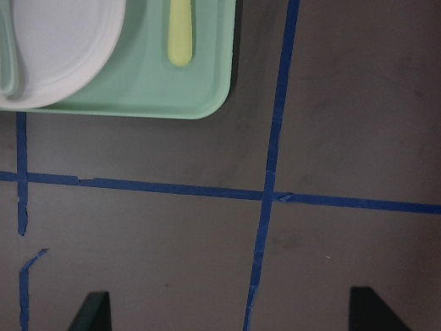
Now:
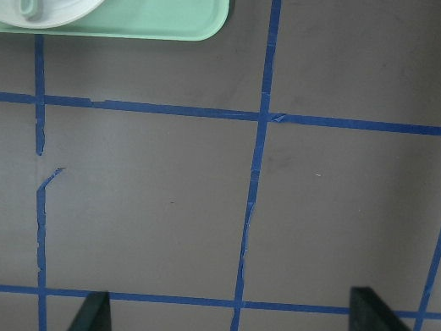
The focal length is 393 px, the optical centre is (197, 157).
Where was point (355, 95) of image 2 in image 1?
[370, 174]
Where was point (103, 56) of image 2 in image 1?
[91, 132]
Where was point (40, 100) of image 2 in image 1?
[22, 177]
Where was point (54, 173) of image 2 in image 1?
[38, 255]
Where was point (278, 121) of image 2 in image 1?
[283, 201]
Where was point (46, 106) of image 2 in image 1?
[30, 184]
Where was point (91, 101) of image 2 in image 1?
[78, 178]
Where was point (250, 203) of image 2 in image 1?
[252, 287]
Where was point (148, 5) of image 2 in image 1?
[141, 79]
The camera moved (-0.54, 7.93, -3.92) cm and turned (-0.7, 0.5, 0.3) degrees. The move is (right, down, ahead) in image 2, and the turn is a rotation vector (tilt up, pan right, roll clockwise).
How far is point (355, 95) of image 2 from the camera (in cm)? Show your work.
Match in image 1: (370, 174)
Lens distortion: small
Corrected for the turn = (370, 174) rotated by (0.7, -0.5, -0.3) degrees = (366, 168)
Parallax in y = 168 − 95 = 73 px
Pixels from centre = 168 − 157 = 11 px
Depth = (focal length × move down − pixels from centre × move ahead) / parallax = (393 × 7.93 − 11 × (-3.92)) / 73 = (3116.49 − (-43.12)) / 73 = 3159.61 / 73 = 43.3 cm
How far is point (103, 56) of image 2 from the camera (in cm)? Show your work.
Match in image 1: (91, 132)
Lens distortion: small
Corrected for the turn = (91, 132) rotated by (0.7, -0.5, -0.3) degrees = (87, 128)
Parallax in y = 128 − 56 = 72 px
Pixels from centre = 128 − 157 = -29 px
Depth = (focal length × move down − pixels from centre × move ahead) / parallax = (393 × 7.93 − (-29) × (-3.92)) / 72 = (3116.49 − 113.68) / 72 = 3002.81 / 72 = 41.7 cm
